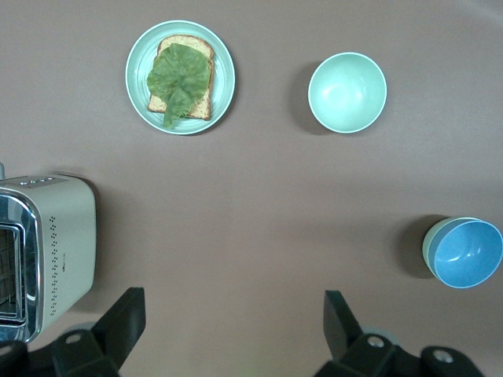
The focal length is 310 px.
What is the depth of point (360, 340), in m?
0.106
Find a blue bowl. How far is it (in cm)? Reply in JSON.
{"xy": [464, 247], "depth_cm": 59.4}
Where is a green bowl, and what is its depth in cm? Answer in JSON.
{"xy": [346, 93], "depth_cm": 56.3}
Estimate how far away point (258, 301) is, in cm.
64.2
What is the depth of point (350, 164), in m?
0.594
